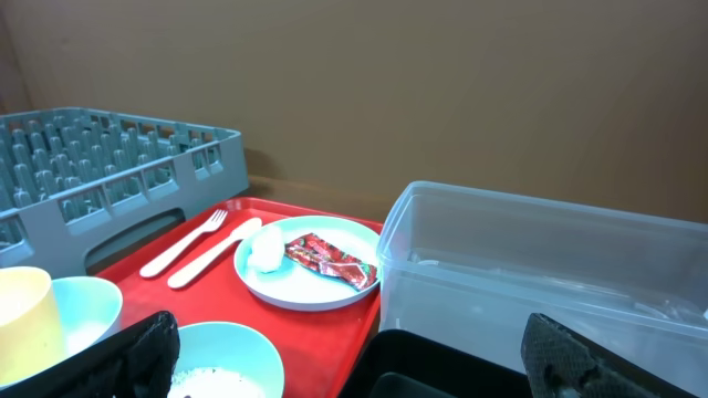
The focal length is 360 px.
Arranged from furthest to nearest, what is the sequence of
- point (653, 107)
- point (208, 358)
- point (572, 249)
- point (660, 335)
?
point (653, 107) → point (572, 249) → point (208, 358) → point (660, 335)

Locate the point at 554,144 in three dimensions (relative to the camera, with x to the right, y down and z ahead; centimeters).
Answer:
(30.0, -7.9, 52.5)

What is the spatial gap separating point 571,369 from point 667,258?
411 mm

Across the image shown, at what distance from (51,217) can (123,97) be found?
1.663ft

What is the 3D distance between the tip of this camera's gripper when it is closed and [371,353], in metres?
0.212

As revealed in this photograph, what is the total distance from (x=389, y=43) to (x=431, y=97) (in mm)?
105

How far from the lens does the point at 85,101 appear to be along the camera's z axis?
2.675 ft

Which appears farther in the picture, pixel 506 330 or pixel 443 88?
pixel 443 88

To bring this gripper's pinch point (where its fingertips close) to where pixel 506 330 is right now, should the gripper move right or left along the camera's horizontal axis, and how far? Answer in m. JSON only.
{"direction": "right", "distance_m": 0.117}

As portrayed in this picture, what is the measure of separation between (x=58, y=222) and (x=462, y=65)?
0.544 meters

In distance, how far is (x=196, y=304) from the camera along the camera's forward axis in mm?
370

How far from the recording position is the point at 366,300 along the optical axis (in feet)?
1.255

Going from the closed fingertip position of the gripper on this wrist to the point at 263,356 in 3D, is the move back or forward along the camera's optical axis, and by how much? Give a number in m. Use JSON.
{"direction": "forward", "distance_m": 0.180}

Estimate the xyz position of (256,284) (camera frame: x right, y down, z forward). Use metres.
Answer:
(-0.104, 0.096, 0.396)

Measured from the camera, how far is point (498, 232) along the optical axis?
0.421 metres

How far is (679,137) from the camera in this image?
1.546 ft

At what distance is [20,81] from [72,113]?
0.694 ft

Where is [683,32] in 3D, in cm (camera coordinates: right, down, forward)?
(40.3, -20.0, 43.2)

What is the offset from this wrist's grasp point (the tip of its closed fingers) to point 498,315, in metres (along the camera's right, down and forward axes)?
(0.110, 0.053, 0.171)

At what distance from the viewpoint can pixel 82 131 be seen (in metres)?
0.753

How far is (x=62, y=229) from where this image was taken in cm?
37.8

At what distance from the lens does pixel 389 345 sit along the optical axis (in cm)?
29.5

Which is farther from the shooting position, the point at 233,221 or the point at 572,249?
the point at 233,221

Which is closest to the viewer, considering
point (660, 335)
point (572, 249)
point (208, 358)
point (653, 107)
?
point (660, 335)

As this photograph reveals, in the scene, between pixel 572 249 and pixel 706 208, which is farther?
pixel 706 208

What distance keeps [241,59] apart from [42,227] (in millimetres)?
416

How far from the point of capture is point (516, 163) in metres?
0.553
